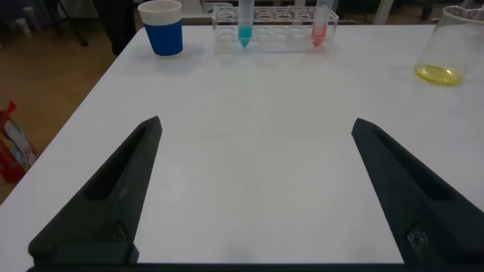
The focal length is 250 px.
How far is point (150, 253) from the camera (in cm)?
21.6
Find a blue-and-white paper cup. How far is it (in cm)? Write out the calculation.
Location: (163, 41)
Opposite edges: (145, 28), (181, 27)
Apparent span = sqrt((181 - 145)**2 + (28 - 27)**2) = 36 px
True span ~ 6.5 cm
Depth = focal length * true span / apparent span = 250 * 6.5 / 36 = 45.1 cm
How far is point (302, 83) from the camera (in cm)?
41.8
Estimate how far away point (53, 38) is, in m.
2.372
